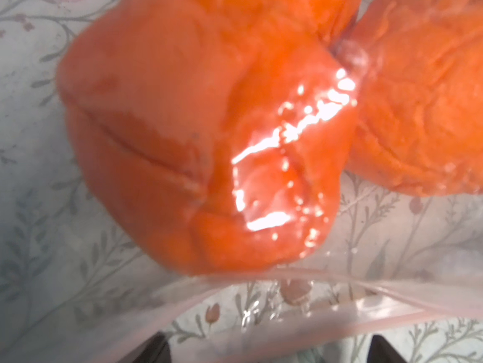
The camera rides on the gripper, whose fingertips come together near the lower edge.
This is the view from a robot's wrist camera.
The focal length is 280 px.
Query: how much left or right till im lined up with the orange at x=210, y=102
Answer in a sentence.
Result: My estimate is 1.4cm left.
Query: How far does the hand have to reach forward to get level with the orange at x=210, y=102? Tell me briefly.
Result: About 0.7cm, forward only.
Query: camera view, up or down, to get the fingers pointed at the orange at x=210, y=102
Answer in a sentence.
Result: Camera frame says up.
